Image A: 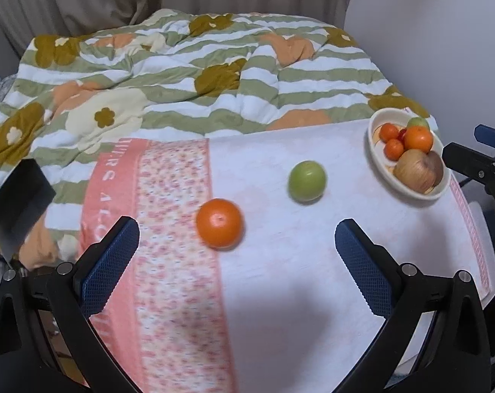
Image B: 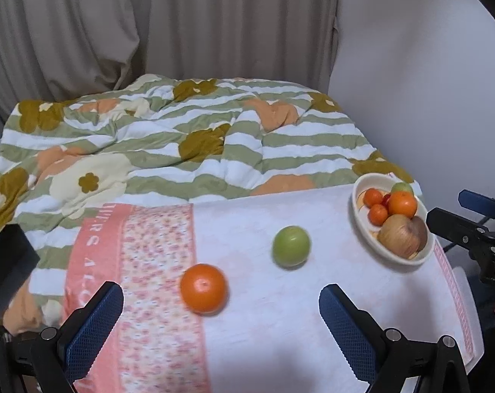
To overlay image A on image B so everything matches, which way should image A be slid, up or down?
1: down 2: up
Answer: 1: down
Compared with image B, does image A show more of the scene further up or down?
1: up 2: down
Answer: 2: down
